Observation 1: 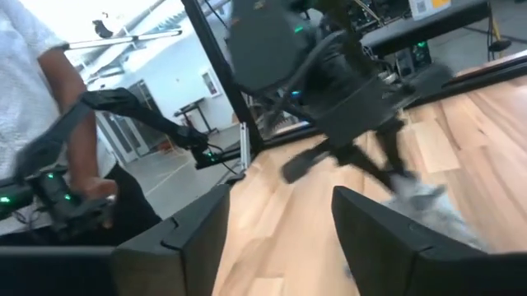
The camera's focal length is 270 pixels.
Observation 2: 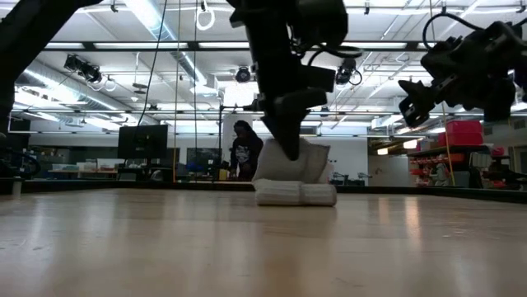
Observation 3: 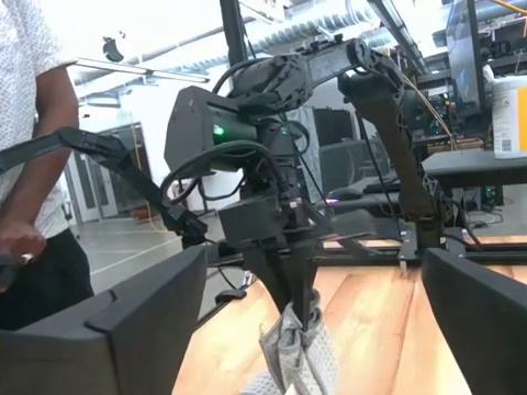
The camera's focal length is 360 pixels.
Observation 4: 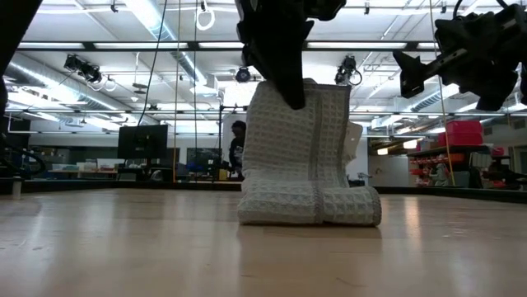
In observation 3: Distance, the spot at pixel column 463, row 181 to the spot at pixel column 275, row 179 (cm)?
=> About 83.6 cm, straight-line.
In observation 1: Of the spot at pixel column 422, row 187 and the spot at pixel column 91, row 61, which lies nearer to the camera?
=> The spot at pixel column 422, row 187 is nearer.
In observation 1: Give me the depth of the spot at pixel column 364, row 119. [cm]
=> It's roughly 21.8 cm from the lens.
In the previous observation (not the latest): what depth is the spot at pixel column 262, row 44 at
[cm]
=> Depth: 425.2 cm.
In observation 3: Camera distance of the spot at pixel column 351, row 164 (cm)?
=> About 242.8 cm.
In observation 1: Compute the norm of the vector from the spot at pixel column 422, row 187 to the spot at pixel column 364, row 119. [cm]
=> roughly 9.9 cm
